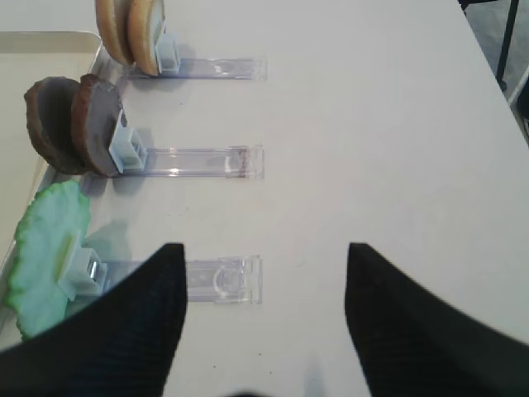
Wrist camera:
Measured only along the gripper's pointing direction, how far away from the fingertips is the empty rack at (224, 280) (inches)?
6.1 inches forward.
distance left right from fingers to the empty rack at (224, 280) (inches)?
1.2 inches to the left or so.
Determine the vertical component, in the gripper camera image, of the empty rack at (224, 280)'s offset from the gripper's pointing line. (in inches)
About 4.4 inches down.
